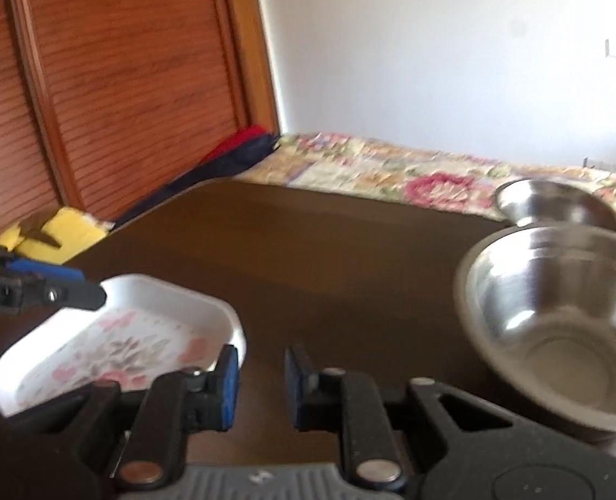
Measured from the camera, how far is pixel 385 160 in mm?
1294

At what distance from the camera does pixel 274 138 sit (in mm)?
1383

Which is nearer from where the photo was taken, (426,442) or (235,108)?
(426,442)

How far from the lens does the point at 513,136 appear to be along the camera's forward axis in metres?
1.765

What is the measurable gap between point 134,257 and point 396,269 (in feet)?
0.879

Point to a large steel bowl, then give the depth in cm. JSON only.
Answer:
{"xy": [588, 321], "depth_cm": 24.9}

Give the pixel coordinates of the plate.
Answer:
(129, 332)

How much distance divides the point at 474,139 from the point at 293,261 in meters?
1.843

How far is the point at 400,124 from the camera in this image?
2055mm

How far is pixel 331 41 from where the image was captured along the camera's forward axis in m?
1.989

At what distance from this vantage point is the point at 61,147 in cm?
80.7

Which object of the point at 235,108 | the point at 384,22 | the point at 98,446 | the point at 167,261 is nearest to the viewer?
the point at 98,446

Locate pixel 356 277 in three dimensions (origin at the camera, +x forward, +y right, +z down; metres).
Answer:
(0.334, 0.040, 0.023)

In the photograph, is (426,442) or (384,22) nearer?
(426,442)

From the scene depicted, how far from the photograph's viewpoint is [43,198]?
82.1cm

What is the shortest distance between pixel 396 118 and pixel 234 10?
1.132 m

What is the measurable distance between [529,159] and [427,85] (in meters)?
0.632

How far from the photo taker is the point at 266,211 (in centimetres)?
45.8

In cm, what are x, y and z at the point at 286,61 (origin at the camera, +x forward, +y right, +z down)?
(218.1, -10.4, -109.3)
